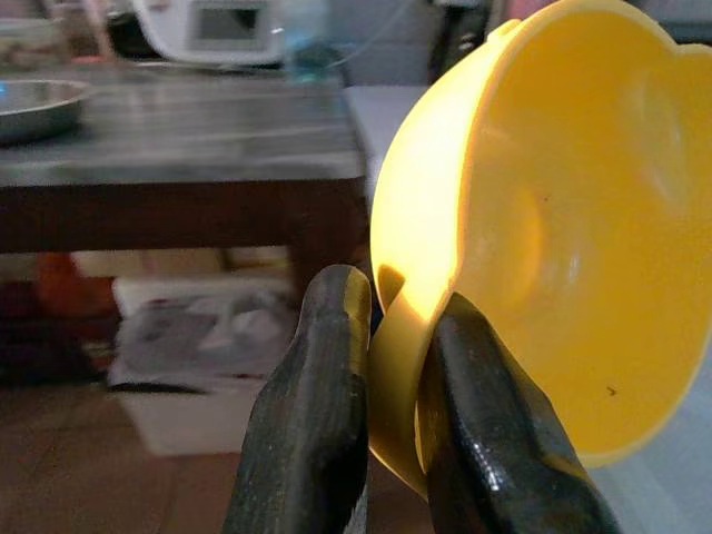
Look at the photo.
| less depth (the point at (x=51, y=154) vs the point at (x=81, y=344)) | the point at (x=51, y=154) |
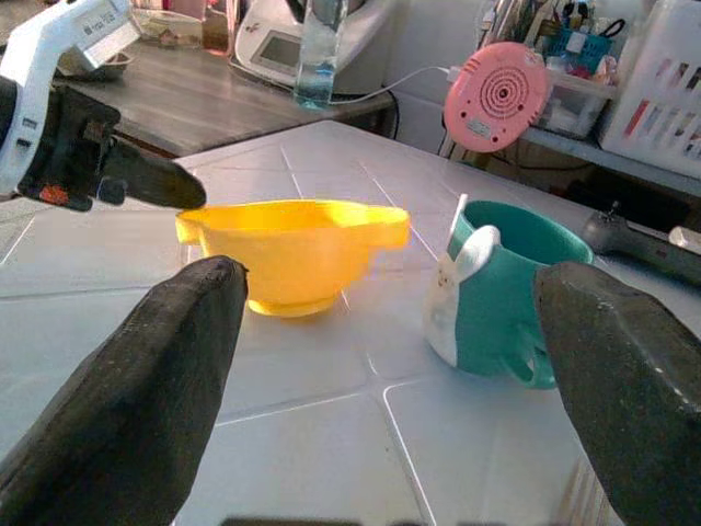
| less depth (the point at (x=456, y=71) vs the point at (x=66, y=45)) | the point at (x=66, y=45) |
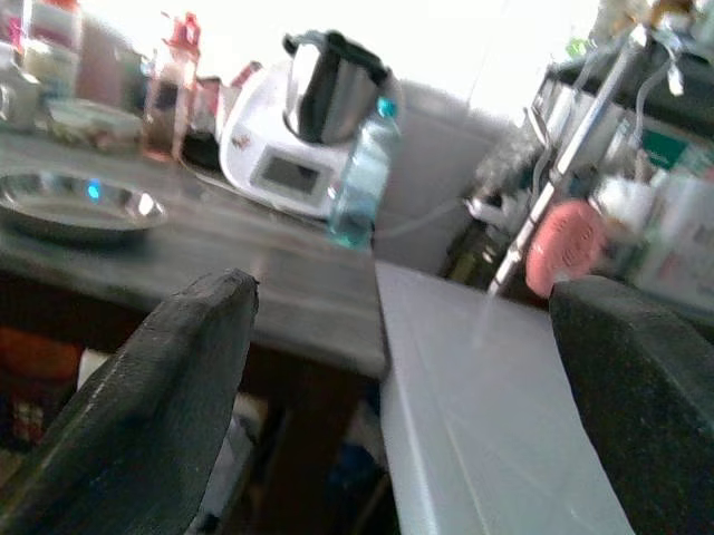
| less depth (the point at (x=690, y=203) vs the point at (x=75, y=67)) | the point at (x=690, y=203) |
